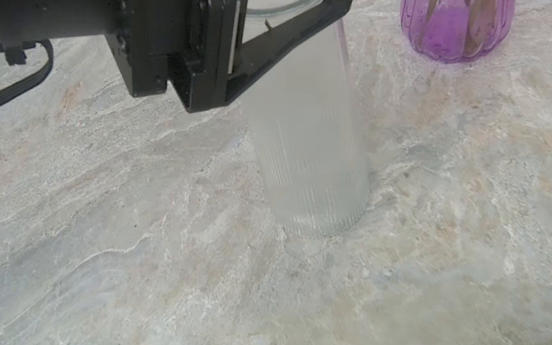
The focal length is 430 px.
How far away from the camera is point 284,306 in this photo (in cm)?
32.8

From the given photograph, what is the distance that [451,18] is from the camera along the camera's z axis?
38.6cm

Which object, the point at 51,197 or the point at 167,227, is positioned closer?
the point at 167,227

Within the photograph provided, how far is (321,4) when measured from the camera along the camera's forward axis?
188 mm

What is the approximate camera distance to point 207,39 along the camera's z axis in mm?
151

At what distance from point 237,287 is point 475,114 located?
25.3 cm

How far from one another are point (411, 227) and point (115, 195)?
0.897 ft

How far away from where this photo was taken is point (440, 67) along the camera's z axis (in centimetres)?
41.9

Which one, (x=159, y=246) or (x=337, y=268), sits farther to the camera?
(x=159, y=246)

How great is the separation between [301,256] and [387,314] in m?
0.08

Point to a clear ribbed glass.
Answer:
(313, 160)

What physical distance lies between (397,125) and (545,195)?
129 mm

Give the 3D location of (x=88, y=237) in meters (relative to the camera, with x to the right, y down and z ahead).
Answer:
(-0.170, 0.054, 0.398)

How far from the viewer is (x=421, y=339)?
0.30 meters

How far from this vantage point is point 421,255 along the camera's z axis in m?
0.33

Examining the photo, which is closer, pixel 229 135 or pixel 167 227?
pixel 167 227

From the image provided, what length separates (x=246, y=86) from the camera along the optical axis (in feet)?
0.57

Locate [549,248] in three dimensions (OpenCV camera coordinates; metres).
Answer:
(0.198, 0.051, 0.310)
